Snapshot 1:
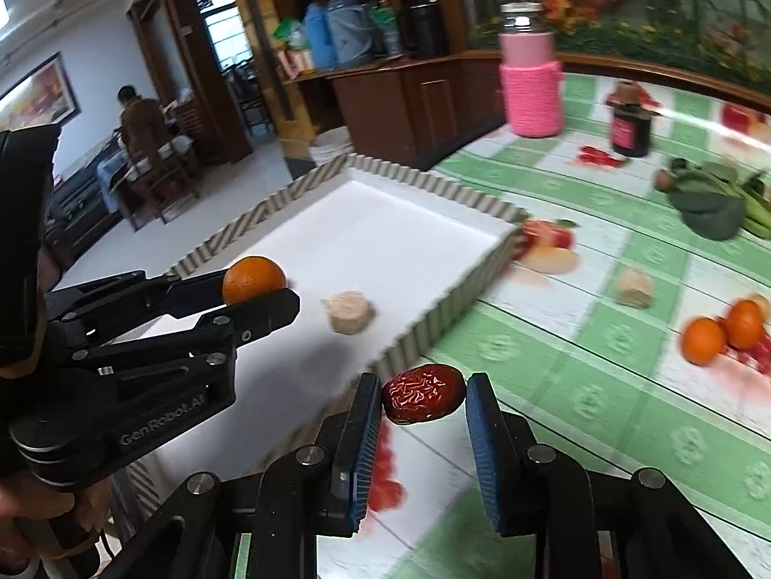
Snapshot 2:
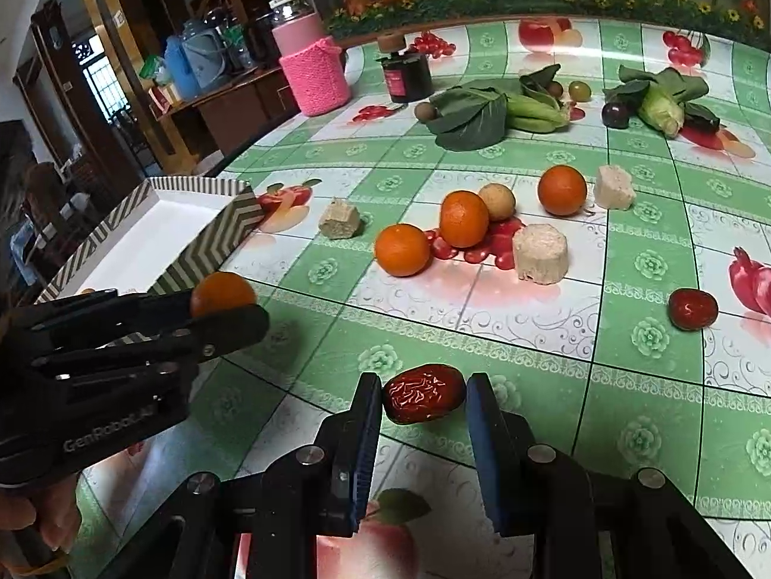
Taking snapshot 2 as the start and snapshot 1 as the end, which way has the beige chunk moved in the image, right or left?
left
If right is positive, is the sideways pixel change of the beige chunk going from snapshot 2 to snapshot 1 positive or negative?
negative
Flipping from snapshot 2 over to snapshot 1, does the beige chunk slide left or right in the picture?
left
